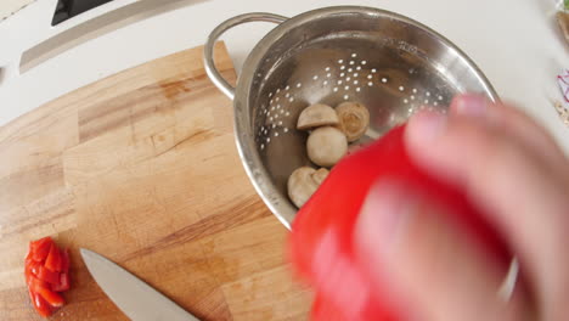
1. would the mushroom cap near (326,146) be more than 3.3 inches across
No
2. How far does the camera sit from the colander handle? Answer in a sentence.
It's about 19 inches away.
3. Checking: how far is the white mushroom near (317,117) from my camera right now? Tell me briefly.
About 21 inches from the camera.
